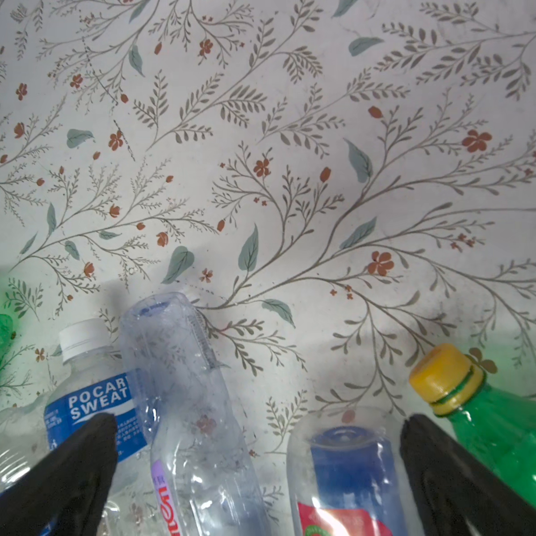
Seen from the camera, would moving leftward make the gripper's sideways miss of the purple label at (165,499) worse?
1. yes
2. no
2

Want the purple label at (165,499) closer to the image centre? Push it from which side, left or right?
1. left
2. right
1

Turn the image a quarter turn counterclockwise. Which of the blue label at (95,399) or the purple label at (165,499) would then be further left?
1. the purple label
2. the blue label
2

